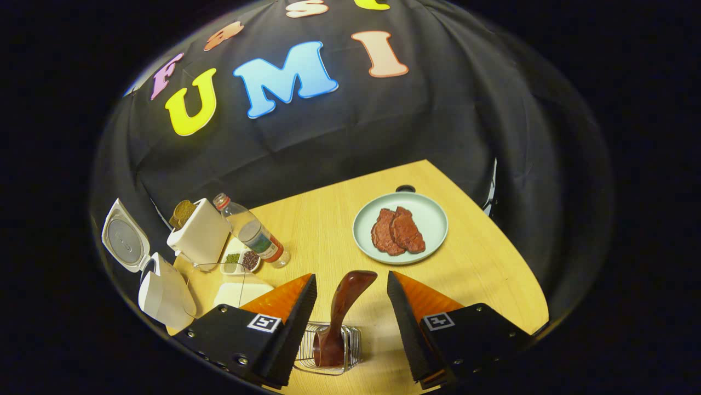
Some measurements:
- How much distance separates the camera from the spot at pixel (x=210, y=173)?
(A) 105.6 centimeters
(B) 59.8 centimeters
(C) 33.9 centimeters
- B
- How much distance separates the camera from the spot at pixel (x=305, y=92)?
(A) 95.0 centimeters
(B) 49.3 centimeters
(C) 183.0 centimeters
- B
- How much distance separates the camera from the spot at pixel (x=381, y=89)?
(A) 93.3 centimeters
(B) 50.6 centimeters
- B
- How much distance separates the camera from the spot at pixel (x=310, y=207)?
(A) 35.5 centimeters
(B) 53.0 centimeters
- B
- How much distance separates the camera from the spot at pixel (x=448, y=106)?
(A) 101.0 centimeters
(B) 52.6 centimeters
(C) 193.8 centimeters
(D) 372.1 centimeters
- B
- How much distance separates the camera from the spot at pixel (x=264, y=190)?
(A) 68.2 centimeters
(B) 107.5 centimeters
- A
